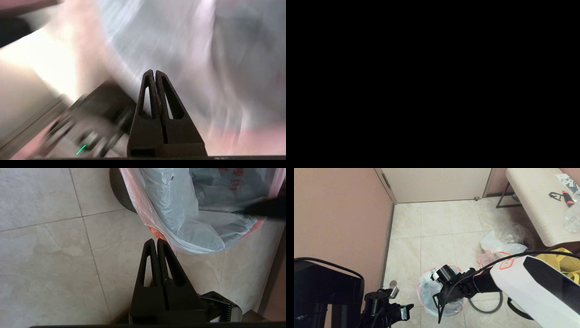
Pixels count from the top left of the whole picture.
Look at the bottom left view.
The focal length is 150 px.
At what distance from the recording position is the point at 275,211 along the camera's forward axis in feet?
0.504

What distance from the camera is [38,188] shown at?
1.059 feet

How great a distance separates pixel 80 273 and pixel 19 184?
25.2 centimetres

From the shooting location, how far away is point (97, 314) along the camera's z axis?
1.626 ft

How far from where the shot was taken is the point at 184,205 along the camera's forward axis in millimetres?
178

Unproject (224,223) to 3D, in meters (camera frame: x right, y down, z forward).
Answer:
(0.146, -0.047, 0.255)

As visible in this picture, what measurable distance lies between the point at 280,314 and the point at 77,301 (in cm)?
151.7

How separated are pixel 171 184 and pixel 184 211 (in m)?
0.045

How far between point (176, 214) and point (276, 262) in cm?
131.4

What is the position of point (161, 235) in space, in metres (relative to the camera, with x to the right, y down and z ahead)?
(0.024, -0.018, 0.181)

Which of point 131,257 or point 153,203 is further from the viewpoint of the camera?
point 131,257

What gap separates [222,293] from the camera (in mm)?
868

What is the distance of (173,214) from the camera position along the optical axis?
0.162m

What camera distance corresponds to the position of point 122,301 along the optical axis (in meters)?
0.528

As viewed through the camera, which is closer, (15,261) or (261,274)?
(15,261)

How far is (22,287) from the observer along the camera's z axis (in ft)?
1.213

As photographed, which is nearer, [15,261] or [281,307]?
[15,261]
